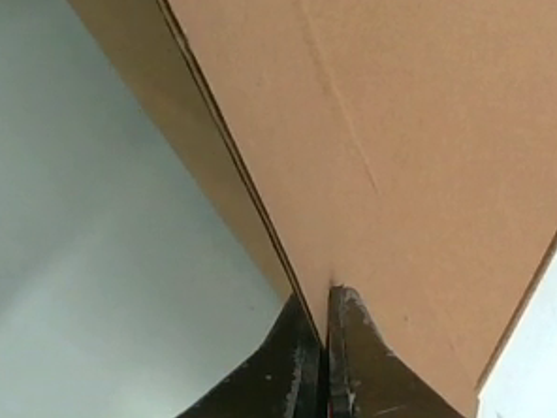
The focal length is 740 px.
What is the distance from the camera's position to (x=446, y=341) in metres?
0.201

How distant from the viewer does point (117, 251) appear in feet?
0.673

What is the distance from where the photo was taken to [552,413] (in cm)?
39.3

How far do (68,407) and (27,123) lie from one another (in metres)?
0.076

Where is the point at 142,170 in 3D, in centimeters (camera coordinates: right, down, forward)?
(-3.7, -1.1, 20.7)

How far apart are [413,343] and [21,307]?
0.099 metres

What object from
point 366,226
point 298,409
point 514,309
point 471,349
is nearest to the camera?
point 298,409

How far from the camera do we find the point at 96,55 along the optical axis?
19.5 cm

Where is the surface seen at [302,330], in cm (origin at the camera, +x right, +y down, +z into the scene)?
(0.4, 1.9, 11.6)

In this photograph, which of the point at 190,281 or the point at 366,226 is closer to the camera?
the point at 366,226

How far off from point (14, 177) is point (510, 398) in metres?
0.273

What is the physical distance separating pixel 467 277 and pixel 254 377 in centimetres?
12.7

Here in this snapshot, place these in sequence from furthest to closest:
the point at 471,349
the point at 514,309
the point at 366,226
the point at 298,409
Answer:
the point at 514,309, the point at 471,349, the point at 366,226, the point at 298,409

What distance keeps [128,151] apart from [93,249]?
2.8 centimetres

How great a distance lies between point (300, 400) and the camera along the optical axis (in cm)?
8.9

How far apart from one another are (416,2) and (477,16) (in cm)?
2.9

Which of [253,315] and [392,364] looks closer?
[392,364]

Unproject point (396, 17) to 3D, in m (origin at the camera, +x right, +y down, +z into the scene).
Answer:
(0.028, -0.044, 0.170)

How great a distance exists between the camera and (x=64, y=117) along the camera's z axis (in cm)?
19.1

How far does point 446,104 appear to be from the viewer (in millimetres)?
191

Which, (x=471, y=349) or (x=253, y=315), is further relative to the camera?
(x=253, y=315)

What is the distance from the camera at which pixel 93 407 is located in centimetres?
20.5

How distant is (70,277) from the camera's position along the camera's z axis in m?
0.197
